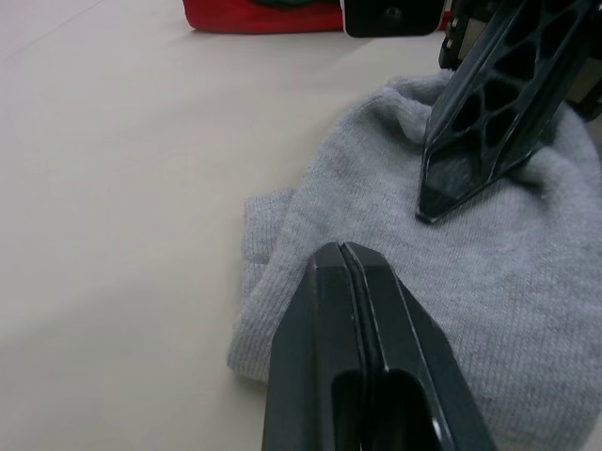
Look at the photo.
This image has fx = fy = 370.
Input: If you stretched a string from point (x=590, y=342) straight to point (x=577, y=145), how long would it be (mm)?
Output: About 64 mm apart.
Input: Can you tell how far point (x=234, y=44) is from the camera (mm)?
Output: Approximately 273 mm.
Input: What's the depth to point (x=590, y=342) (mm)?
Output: Approximately 69 mm.
